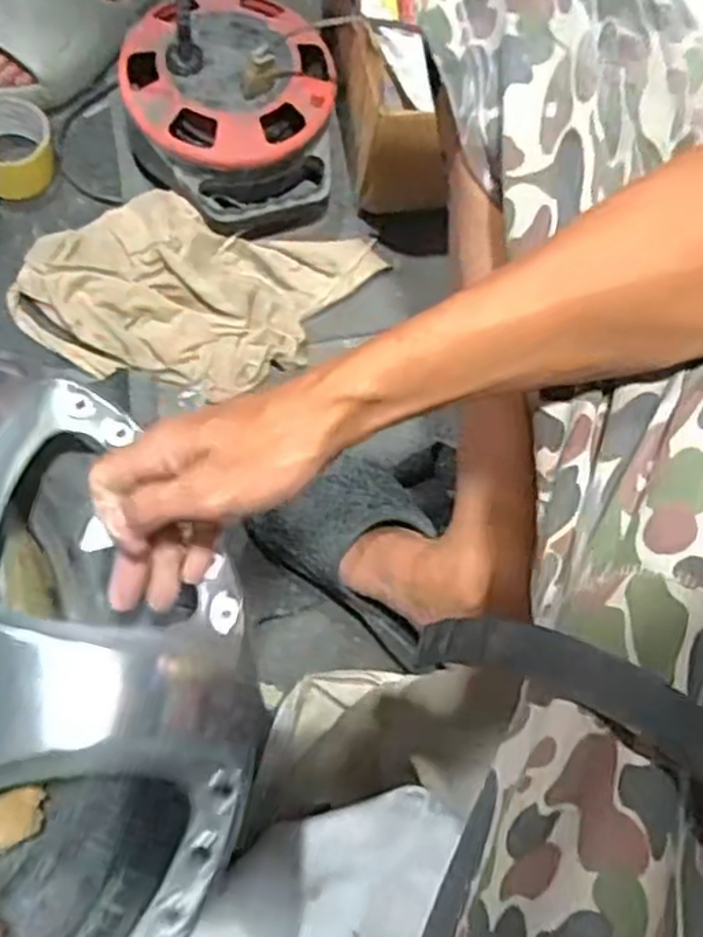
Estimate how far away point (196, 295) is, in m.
0.765
